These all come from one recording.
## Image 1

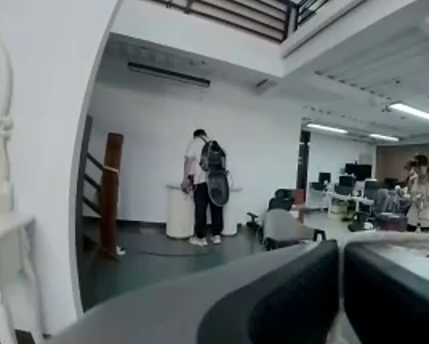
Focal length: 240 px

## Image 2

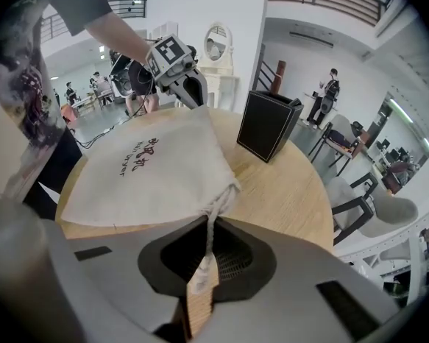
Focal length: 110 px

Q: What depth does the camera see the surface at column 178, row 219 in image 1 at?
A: 368 centimetres
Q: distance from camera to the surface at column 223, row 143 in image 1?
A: 412 centimetres
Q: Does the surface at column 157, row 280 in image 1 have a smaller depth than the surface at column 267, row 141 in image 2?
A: nope
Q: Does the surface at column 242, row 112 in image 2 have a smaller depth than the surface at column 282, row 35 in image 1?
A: yep
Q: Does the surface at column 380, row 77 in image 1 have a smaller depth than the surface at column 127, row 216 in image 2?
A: nope
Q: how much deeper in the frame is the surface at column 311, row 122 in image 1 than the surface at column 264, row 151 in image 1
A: 84 centimetres
